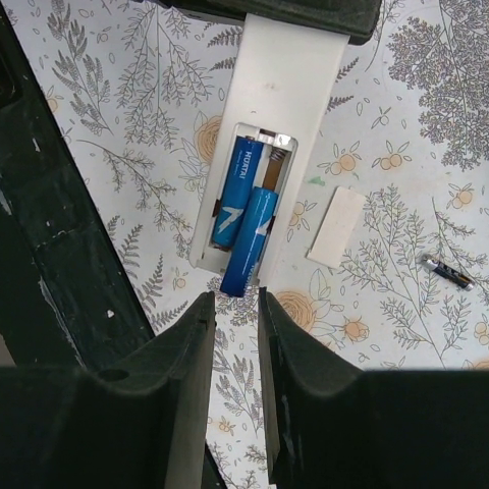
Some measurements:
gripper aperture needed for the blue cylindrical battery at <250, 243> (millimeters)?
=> Somewhere near 11 millimeters.
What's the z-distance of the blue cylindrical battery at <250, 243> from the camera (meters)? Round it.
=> 0.15 meters from the camera.
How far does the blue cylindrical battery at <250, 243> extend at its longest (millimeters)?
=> Approximately 42 millimeters.
